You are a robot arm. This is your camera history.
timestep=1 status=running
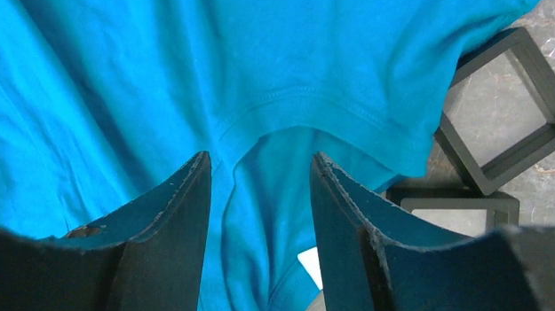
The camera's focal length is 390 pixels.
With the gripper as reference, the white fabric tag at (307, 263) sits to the right.
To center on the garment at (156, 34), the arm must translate left.
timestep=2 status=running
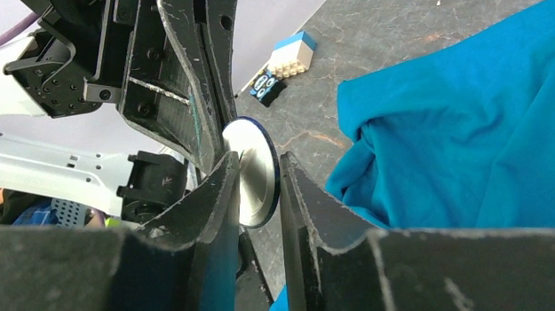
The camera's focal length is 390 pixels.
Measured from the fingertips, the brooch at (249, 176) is 0.4 in away.
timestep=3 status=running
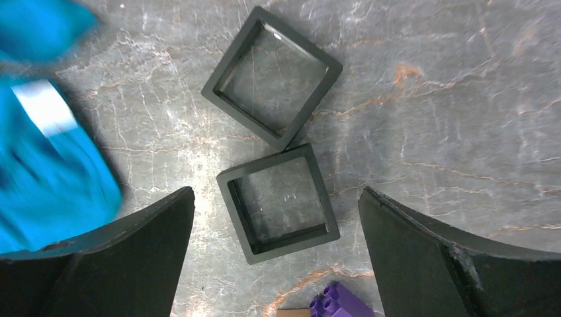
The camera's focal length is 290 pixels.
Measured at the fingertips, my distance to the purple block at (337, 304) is 4.1 in.
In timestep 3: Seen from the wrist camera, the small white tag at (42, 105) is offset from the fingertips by 7.5 in to the left.
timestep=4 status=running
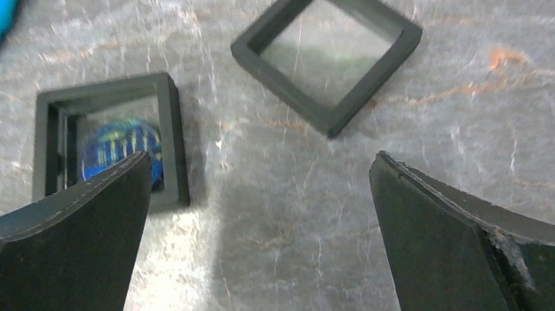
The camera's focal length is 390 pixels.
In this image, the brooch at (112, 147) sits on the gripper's left.
